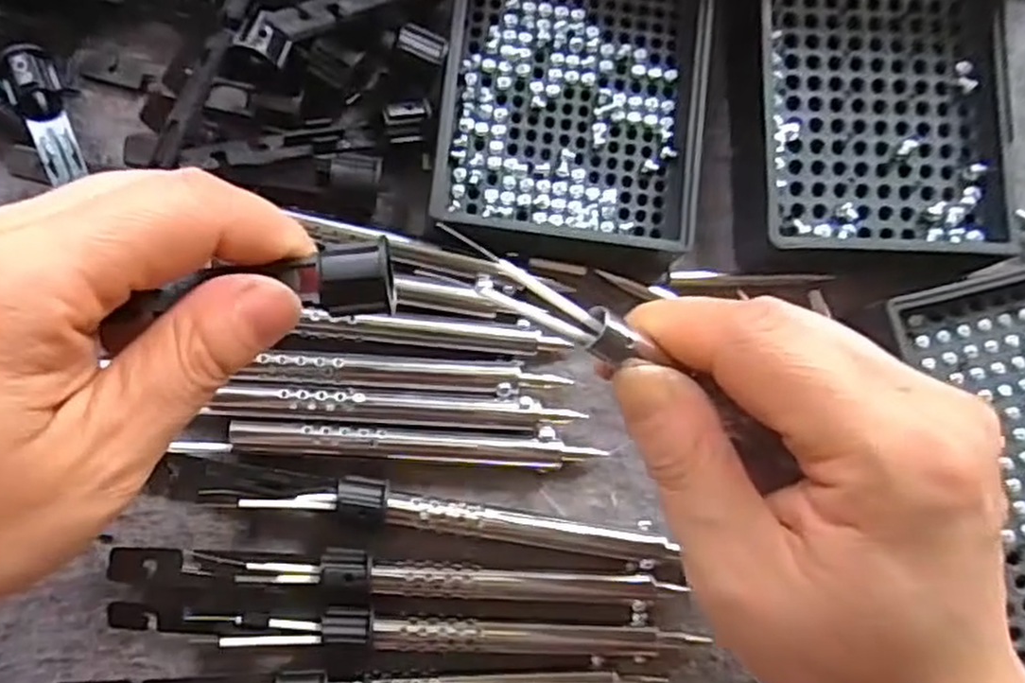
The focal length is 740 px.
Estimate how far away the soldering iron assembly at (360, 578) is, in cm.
24.6
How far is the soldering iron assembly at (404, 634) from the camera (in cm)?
24.4
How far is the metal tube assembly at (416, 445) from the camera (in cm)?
25.3
